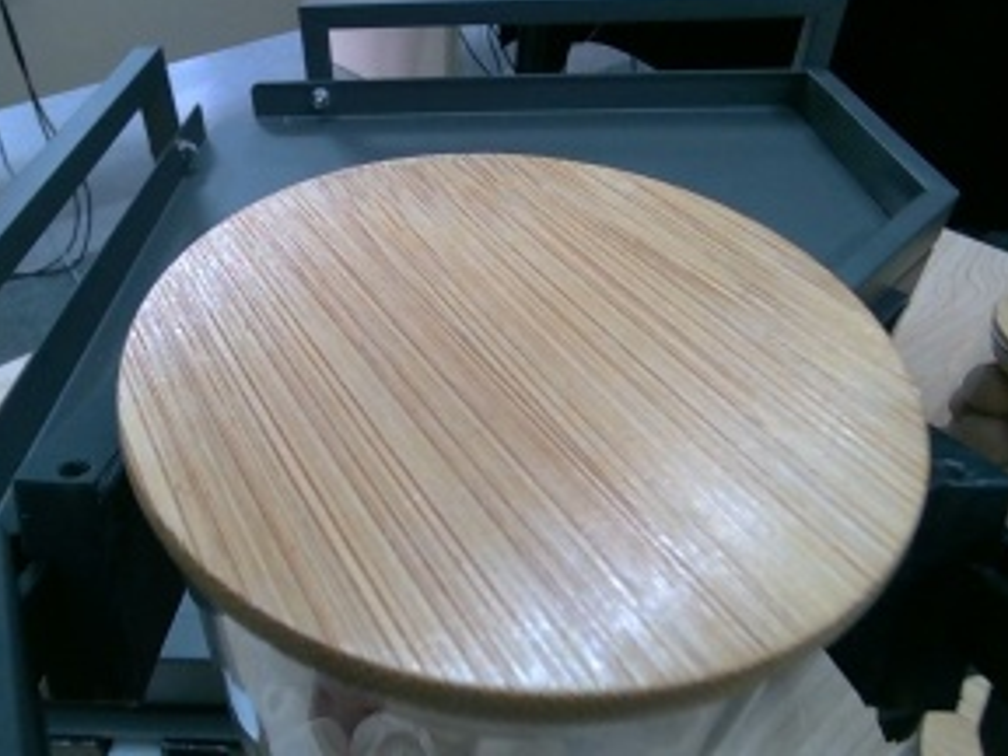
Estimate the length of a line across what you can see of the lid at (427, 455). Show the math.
Physical size ≈ 7.1 cm
Opposite edges: (124, 455), (929, 455)
Size in pixels = 929 - 124 = 805 px
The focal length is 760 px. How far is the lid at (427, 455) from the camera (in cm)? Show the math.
Depth = focal length · physical size / size in pixels = 760 · 7.1 / 805 = 6.7 cm
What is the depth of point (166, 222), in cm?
31.9
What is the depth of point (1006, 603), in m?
0.073
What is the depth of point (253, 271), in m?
0.088
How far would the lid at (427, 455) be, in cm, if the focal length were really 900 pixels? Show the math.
Depth = focal length · physical size / size in pixels = 900 · 7.1 / 805 = 7.9 cm
